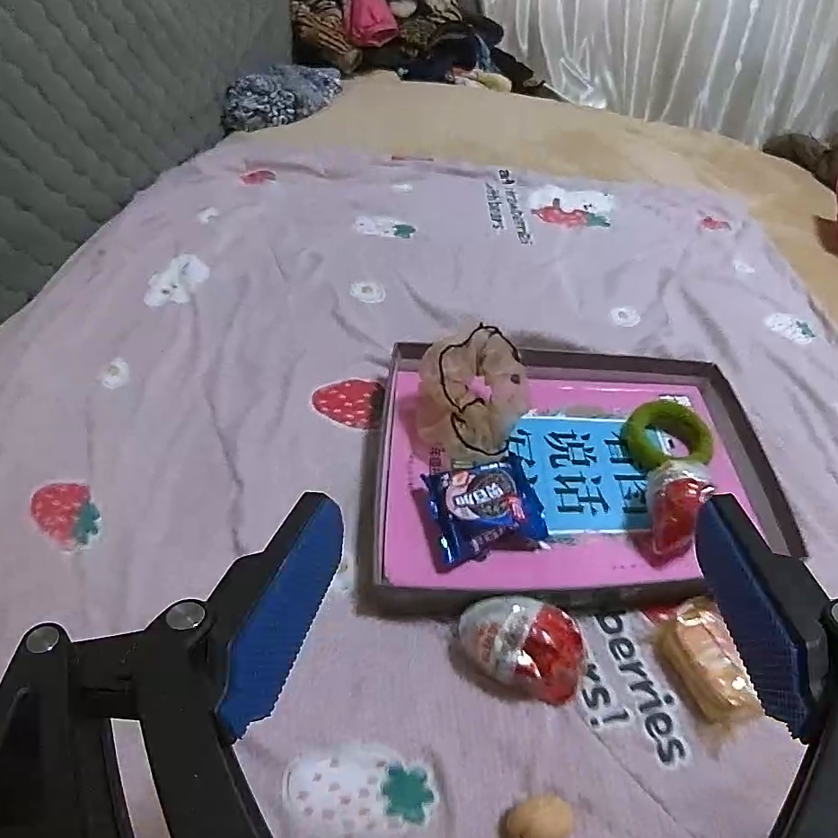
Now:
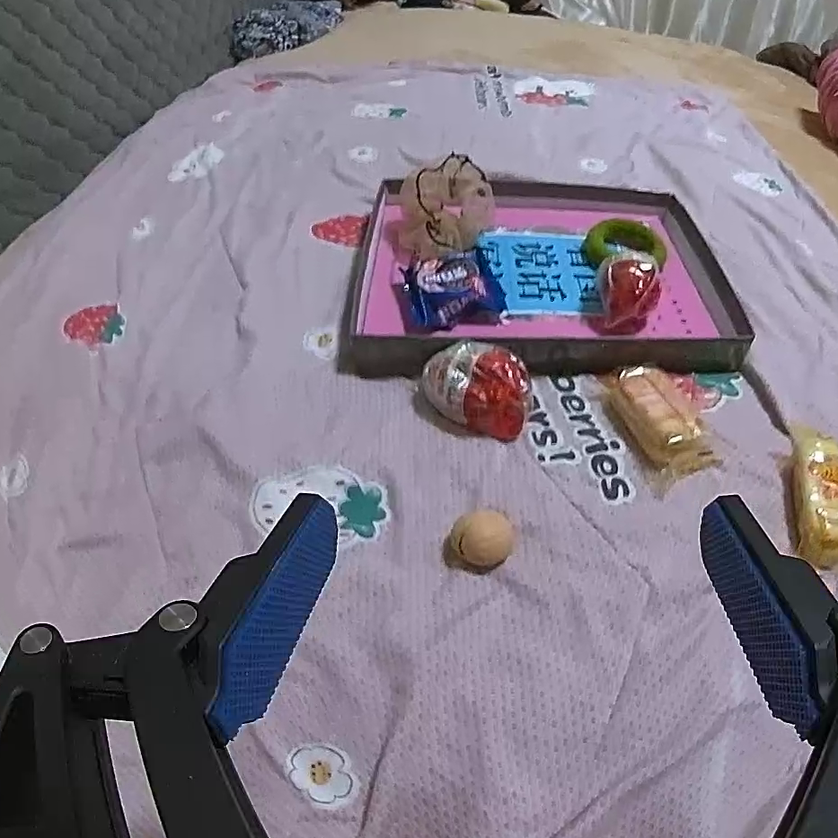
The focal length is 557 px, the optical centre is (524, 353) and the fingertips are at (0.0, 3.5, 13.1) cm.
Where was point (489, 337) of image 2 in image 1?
[535, 588]
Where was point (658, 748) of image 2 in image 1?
out of view
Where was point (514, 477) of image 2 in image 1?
[567, 749]
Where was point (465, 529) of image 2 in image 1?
[524, 824]
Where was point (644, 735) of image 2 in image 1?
out of view
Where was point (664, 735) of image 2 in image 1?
out of view
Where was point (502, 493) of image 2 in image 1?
[556, 769]
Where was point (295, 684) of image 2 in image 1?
out of view
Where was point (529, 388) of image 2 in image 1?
[581, 650]
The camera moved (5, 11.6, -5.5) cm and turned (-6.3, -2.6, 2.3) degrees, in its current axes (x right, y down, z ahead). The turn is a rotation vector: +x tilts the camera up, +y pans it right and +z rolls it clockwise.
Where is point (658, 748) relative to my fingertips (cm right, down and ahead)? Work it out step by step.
Same point in image 1: out of view, so can't triangulate
Estimated depth: about 20.5 cm
Right of the camera: about 6.2 cm
Down from the camera: about 18.3 cm
Offset = (right, down, depth) - fingertips = (6.2, 18.3, 20.5) - (0.0, 3.5, 13.1) = (6.2, 14.8, 7.4) cm
Would the fingertips close on that exact spot? no
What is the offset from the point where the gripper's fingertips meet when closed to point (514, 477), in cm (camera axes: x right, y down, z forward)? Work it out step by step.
Same point in image 1: (567, 749)
Lens distortion: too large to triangulate
Estimated depth: about 32.8 cm
Right of the camera = (x - centre x) * depth / focal length = (514 - 524) * 32.8 / 557 = -0.6 cm
Down from the camera = (y - centre y) * depth / focal length = (477 - 353) * 32.8 / 557 = 7.3 cm
Offset = (right, down, depth) - fingertips = (-0.6, 7.3, 32.8) - (0.0, 3.5, 13.1) = (-0.6, 3.8, 19.7) cm
Would the fingertips close on that exact spot? no
